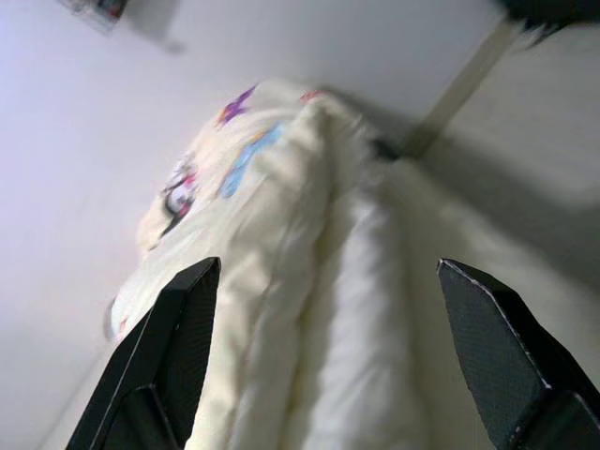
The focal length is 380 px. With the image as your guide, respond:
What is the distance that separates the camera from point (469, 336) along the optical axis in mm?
94

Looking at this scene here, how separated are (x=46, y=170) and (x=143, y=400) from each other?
1.034 metres

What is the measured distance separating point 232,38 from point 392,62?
0.410 meters

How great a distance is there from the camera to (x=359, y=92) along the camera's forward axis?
99.4cm

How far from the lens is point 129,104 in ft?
2.922

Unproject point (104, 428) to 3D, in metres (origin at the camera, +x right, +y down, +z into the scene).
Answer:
(-0.031, 0.033, 0.061)

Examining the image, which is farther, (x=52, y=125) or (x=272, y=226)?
(x=52, y=125)

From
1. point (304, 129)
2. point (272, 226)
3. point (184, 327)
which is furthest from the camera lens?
point (304, 129)

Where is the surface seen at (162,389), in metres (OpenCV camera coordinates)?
(-0.025, 0.030, 0.068)

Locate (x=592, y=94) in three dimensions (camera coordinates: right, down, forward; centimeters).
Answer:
(62.7, -27.4, 80.3)

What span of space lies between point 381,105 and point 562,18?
418mm

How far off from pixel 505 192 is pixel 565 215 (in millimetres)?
122

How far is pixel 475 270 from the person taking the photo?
3.92 inches

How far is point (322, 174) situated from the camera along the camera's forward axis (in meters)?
0.302

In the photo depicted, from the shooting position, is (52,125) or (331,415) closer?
(331,415)

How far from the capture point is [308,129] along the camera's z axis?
0.332m

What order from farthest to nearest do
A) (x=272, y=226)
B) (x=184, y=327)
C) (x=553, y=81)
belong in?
(x=553, y=81), (x=272, y=226), (x=184, y=327)

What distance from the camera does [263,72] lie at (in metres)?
0.924

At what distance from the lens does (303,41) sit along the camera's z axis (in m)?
0.912

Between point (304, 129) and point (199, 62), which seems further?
point (199, 62)

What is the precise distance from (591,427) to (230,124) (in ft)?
2.751

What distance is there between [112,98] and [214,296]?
925 mm

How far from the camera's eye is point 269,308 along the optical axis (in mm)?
197
